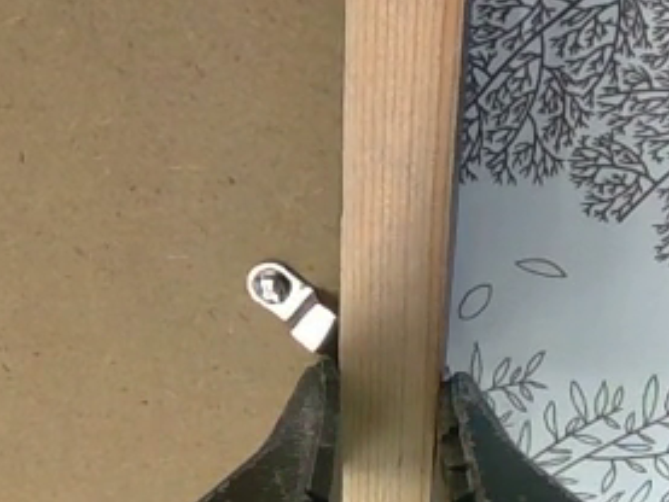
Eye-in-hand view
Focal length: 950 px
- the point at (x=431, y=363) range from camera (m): 0.146
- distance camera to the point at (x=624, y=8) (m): 0.131
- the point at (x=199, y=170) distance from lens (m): 0.152
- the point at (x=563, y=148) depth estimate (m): 0.140
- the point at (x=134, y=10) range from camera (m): 0.145
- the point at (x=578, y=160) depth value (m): 0.141
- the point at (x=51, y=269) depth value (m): 0.162
